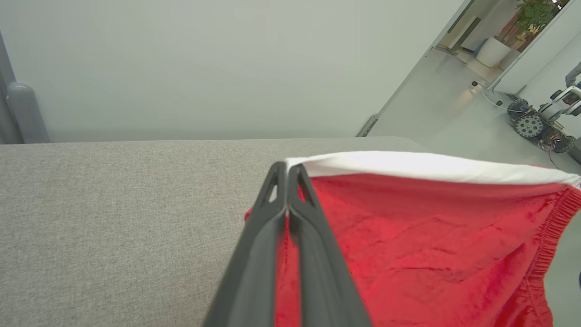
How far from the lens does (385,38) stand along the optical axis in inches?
24.31

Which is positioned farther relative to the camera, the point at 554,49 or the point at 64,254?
the point at 554,49

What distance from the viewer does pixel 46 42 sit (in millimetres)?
366

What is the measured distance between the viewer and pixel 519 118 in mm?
2150

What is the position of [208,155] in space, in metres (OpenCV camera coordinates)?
(-0.102, -0.010, 0.313)

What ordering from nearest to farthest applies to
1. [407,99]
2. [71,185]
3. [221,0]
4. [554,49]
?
[71,185] < [221,0] < [407,99] < [554,49]

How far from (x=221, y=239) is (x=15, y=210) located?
0.547 ft

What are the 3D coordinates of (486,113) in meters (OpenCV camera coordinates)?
(1.704, -0.430, 2.227)

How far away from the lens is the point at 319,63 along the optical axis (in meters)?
0.608

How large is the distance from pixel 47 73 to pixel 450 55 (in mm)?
3950

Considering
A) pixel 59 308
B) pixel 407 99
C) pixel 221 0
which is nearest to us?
pixel 59 308

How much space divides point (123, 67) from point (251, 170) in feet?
1.143

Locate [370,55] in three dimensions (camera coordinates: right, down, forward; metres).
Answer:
(0.203, -0.273, 0.643)

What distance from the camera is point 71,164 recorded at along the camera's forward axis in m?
0.231

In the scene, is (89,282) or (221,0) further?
(221,0)

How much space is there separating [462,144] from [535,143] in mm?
1062

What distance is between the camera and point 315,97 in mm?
689

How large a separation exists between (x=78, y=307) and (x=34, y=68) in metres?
0.452

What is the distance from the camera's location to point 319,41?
1.847 ft

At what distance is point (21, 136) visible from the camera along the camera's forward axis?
1.454 feet

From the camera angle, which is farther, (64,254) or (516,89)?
(516,89)

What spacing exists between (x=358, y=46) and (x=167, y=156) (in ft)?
1.710

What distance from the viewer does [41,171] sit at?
0.214 m
